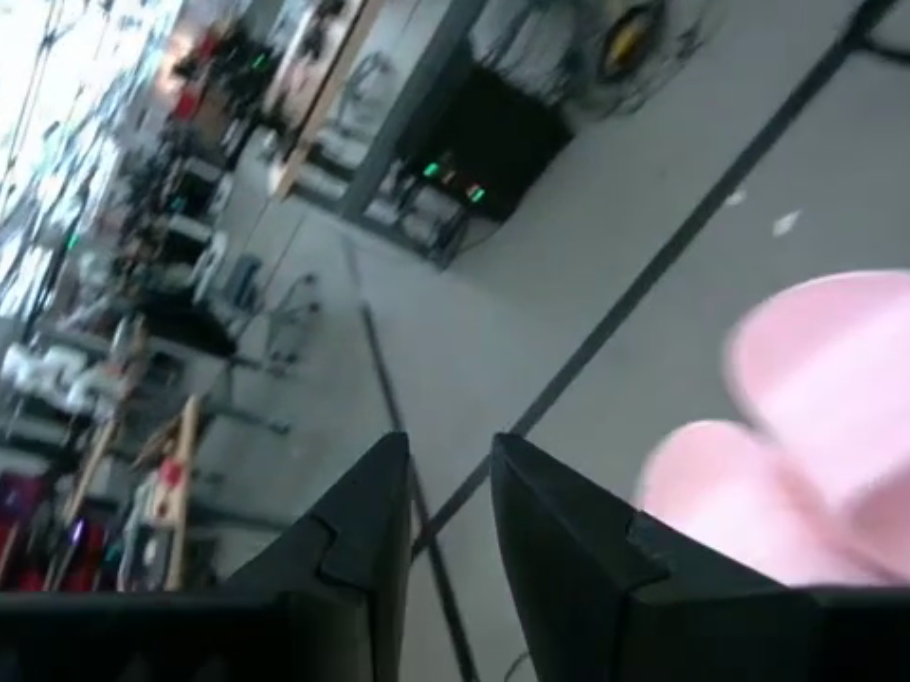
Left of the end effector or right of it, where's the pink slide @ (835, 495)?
Right.

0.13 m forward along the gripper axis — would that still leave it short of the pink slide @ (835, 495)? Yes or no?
No.

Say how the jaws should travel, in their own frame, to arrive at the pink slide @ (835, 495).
0.155 m right / 0.073 m down / 0.096 m forward.

